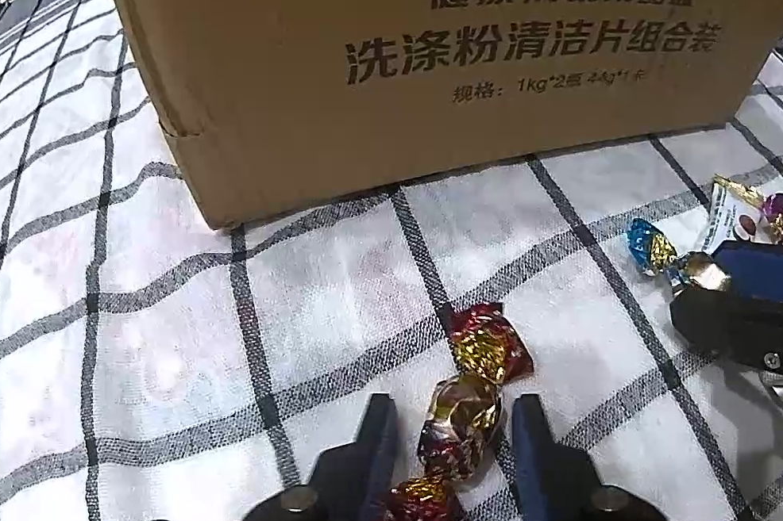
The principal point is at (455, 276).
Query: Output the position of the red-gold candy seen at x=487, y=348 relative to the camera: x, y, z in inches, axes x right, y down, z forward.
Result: [0.4, 0.7, 5.1]
